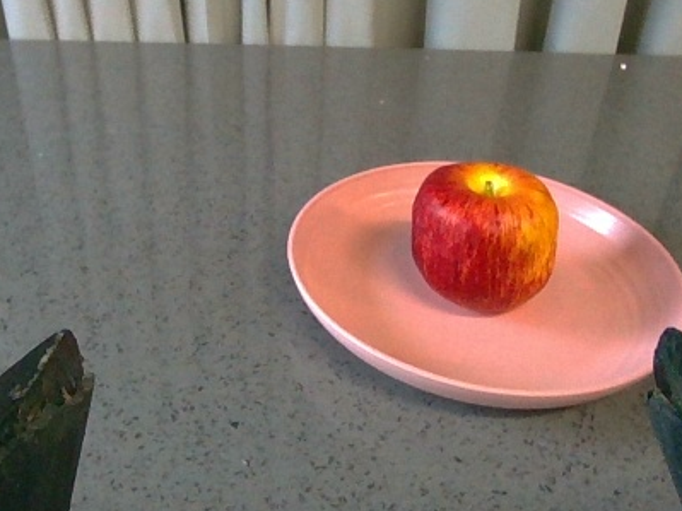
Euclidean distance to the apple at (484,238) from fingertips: 21.6 centimetres
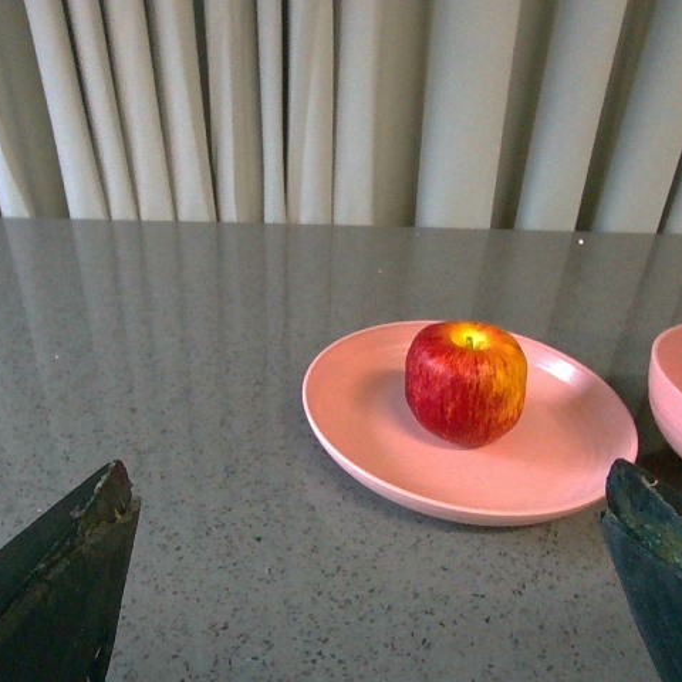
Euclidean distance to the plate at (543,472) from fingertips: 25.3 centimetres
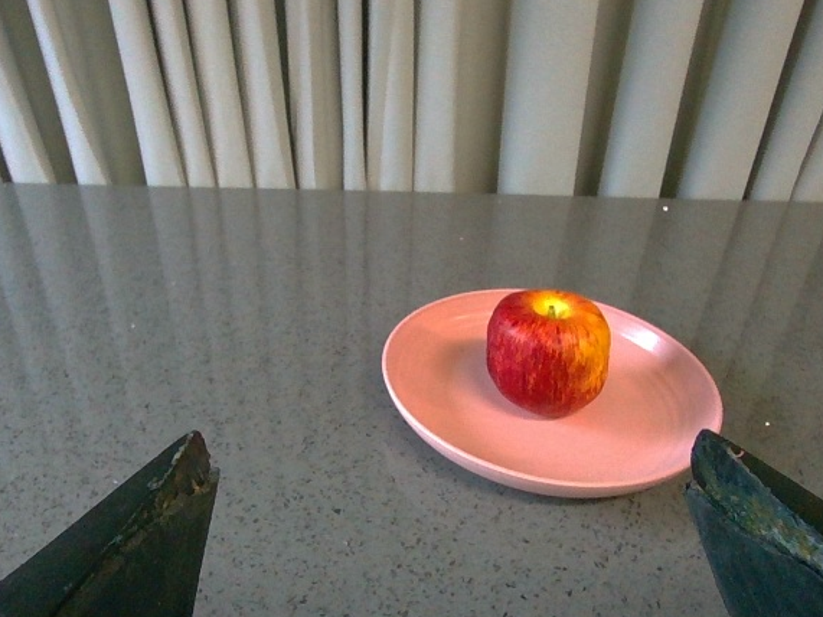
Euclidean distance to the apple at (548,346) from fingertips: 21.6 centimetres
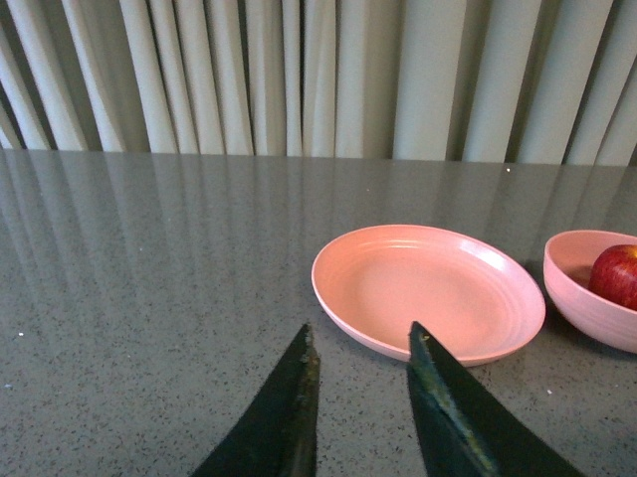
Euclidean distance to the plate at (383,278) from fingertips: 28.7 centimetres
